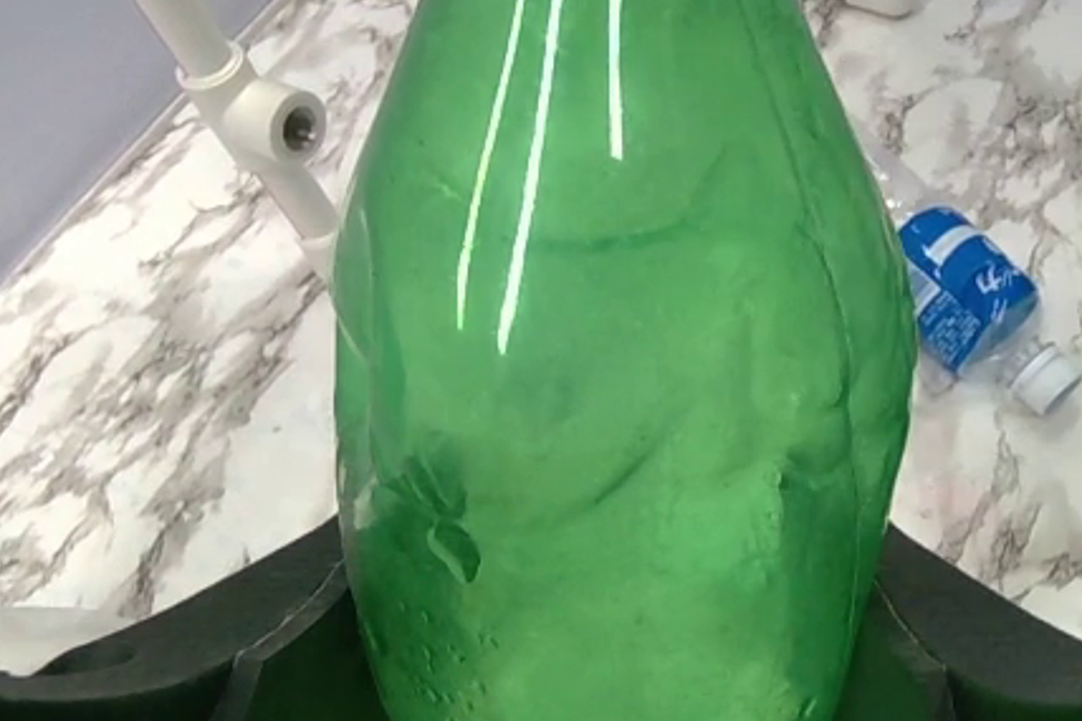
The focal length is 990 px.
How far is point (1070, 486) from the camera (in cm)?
49.0
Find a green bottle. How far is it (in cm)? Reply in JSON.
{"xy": [628, 347], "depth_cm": 7.3}
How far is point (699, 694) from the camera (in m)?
0.086
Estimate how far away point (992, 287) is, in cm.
49.8
